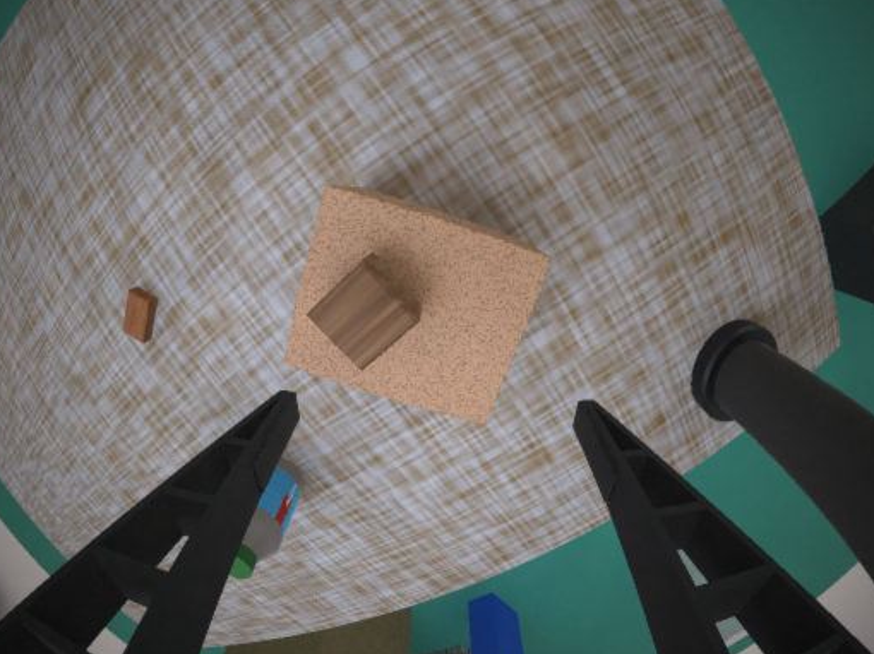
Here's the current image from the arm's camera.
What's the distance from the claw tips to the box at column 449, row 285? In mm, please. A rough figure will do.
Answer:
84 mm
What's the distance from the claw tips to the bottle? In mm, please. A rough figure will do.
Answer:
221 mm
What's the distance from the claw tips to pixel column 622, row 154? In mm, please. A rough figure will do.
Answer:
229 mm
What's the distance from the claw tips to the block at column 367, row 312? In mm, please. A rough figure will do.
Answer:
63 mm
